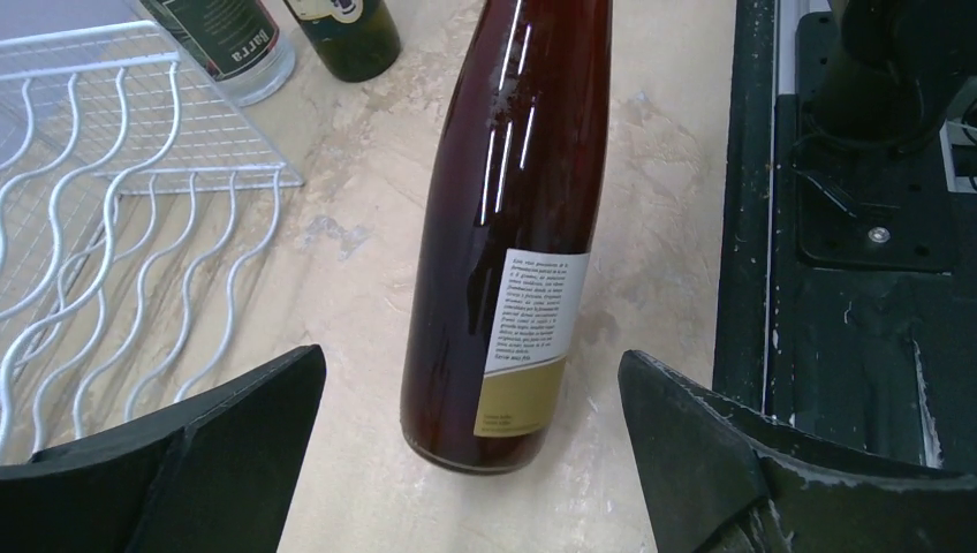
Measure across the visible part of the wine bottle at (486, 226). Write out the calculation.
True size ≈ 6.6 cm
Edge pixels: (426, 216), (590, 245)
Size in the image = √((590 − 426)² + (245 − 216)²) = 167 px
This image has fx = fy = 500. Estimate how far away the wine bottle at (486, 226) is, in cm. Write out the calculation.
Depth = focal length × true size ÷ size in the image = 500 × 6.6 ÷ 167 = 19.8 cm
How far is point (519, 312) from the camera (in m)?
0.19
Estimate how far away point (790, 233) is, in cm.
28.4
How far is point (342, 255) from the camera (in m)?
0.36
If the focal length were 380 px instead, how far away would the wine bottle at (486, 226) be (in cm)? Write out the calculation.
Depth = focal length × true size ÷ size in the image = 380 × 6.6 ÷ 167 = 15.0 cm
